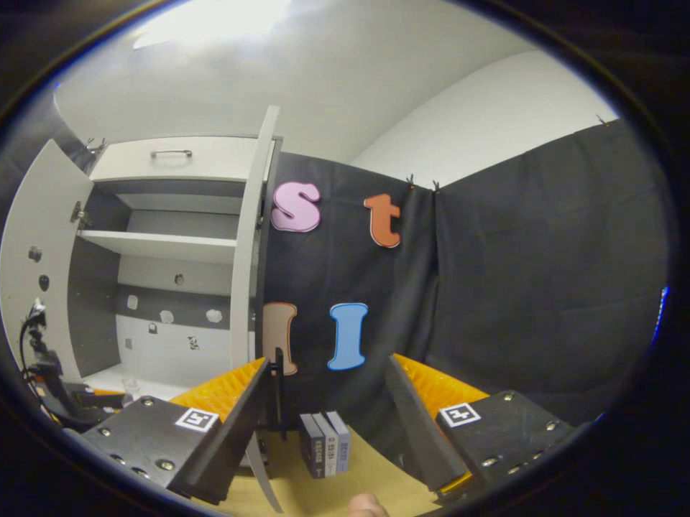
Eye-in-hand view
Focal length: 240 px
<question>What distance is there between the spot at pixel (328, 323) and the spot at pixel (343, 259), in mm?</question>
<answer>269 mm</answer>
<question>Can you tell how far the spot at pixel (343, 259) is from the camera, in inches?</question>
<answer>32.8 in</answer>
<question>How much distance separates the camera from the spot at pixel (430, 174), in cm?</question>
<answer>109.1 cm</answer>
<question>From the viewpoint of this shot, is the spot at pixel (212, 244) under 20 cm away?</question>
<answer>no</answer>
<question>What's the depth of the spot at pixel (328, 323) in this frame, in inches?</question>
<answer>31.2 in</answer>
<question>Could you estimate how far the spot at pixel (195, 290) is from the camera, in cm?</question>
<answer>60.2 cm</answer>
